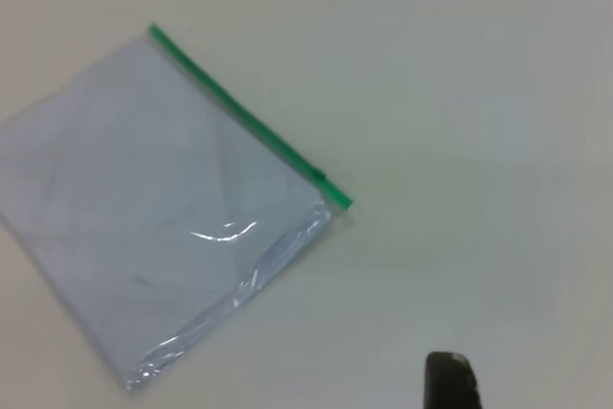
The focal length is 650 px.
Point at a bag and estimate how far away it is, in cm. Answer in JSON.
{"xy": [162, 202], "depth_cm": 58.7}
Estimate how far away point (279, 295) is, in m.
0.536
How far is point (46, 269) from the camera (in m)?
0.566
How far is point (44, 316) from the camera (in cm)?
54.7
